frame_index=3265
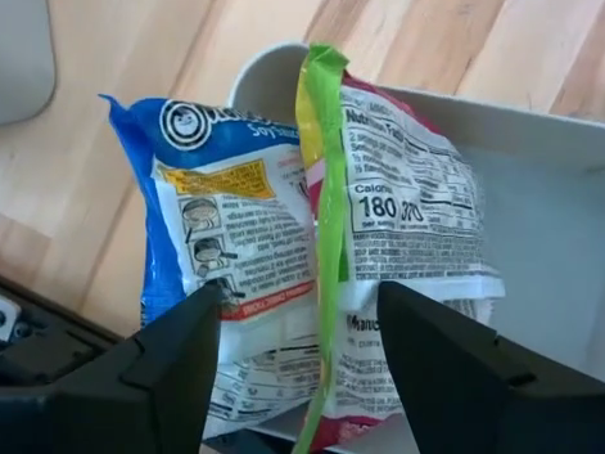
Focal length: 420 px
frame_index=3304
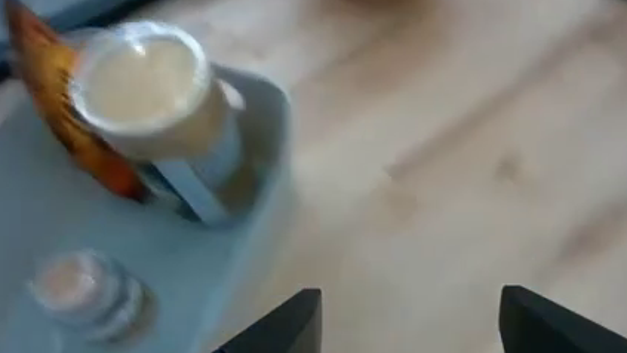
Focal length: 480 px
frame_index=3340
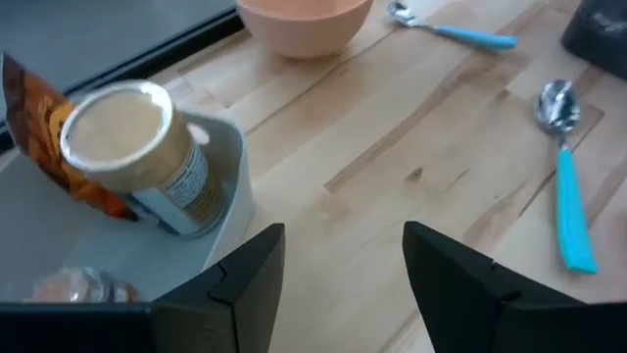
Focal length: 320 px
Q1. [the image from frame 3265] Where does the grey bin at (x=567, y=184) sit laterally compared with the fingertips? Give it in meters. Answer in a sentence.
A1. The horizontal offset in the image from the tool tip to the grey bin at (x=567, y=184) is 0.145 m to the right.

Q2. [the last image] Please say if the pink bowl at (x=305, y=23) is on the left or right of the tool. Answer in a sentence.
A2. The lateral correction needed for the pink bowl at (x=305, y=23) is to the left.

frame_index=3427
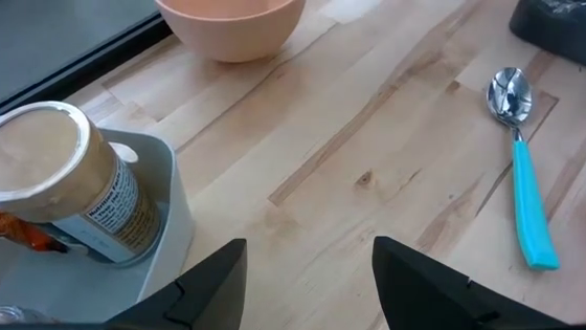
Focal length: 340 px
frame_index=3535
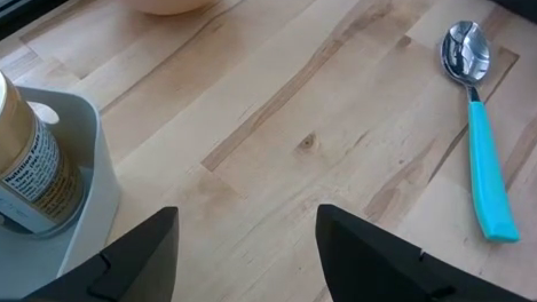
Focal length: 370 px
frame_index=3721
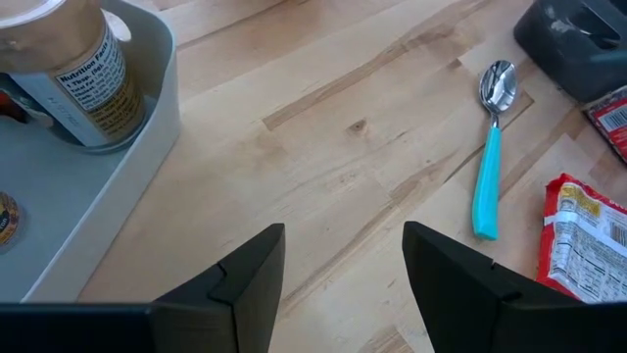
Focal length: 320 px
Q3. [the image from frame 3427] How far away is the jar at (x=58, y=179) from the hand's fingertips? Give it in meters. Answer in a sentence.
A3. From the end effector fingertips to the jar at (x=58, y=179) it is 0.119 m.

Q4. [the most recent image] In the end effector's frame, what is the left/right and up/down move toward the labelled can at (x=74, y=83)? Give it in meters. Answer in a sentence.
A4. To point right at the labelled can at (x=74, y=83), I need to shift 0.124 m to the left and 0.047 m up.

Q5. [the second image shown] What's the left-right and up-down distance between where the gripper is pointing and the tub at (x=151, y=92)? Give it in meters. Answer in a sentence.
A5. The planar move that aligns the end effector with the tub at (x=151, y=92) is 0.103 m to the left and 0.038 m up.

